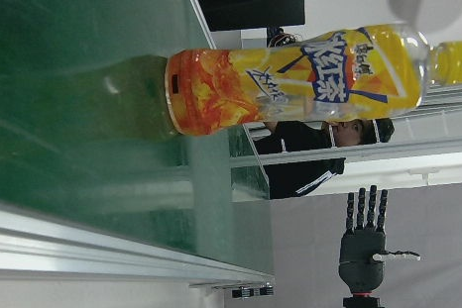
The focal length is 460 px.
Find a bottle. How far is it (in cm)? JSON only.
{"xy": [370, 71], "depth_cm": 31.9}
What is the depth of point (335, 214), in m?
1.517
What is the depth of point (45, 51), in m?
0.171
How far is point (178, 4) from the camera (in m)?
0.388
